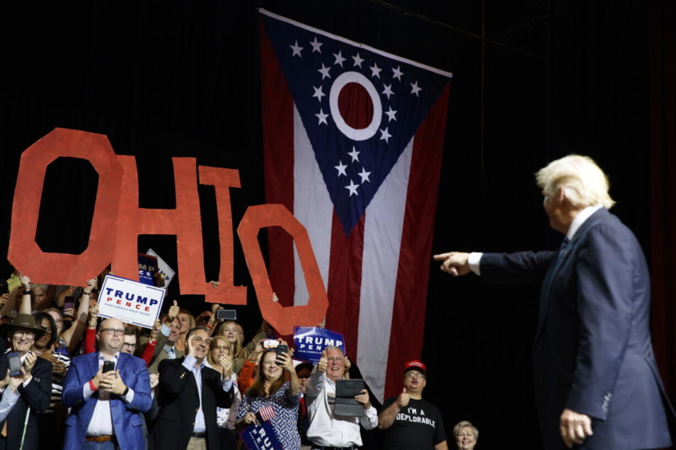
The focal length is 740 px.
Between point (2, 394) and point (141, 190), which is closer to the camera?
point (2, 394)

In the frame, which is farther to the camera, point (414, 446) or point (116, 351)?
point (414, 446)

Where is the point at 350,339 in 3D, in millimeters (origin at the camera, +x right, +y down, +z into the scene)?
(125, 1106, 7137)

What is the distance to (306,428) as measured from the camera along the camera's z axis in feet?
17.1

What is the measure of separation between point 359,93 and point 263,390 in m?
3.66

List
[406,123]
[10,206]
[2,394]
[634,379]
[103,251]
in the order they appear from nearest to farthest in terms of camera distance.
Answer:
1. [634,379]
2. [2,394]
3. [103,251]
4. [10,206]
5. [406,123]

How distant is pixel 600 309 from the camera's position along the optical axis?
189cm

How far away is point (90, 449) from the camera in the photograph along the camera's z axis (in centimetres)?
426

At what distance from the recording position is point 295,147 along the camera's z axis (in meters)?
7.07

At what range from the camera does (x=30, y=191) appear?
530 centimetres

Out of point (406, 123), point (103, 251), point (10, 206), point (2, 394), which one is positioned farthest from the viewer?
point (406, 123)

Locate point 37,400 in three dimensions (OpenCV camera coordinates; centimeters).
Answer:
(-176, 103, 434)

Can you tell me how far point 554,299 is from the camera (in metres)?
2.06

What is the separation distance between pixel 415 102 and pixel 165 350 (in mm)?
3962

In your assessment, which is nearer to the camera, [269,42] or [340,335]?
[340,335]

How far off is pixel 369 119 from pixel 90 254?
339cm

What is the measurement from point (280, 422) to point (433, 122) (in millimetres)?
4210

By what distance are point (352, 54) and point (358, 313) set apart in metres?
2.64

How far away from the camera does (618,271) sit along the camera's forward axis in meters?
1.92

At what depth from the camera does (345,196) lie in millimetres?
7309

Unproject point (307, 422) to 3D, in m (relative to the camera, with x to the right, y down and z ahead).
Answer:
(-0.22, 1.40, 5.22)

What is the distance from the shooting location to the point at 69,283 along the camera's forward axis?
5.24 m

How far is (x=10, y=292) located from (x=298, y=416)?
92.5 inches
